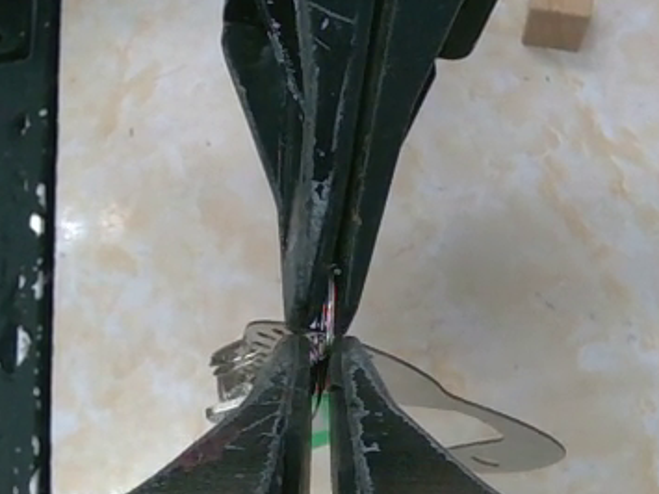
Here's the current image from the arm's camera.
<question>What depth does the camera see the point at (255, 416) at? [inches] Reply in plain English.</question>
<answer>Relative to the camera, the point at (255, 416) sits at a depth of 4.0 in.</answer>
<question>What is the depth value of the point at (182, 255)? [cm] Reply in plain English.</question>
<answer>The distance from the camera to the point at (182, 255) is 39.0 cm.</answer>
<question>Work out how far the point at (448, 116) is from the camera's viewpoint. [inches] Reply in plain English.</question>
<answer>Along the camera's viewing axis, the point at (448, 116) is 16.1 in out.</answer>
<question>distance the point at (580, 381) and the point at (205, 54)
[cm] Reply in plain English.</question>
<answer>A straight line from the point at (580, 381) to the point at (205, 54) would be 25.3 cm long.</answer>
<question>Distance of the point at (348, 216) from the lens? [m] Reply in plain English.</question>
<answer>The point at (348, 216) sits 0.144 m from the camera.</answer>
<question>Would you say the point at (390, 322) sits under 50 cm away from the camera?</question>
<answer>yes</answer>
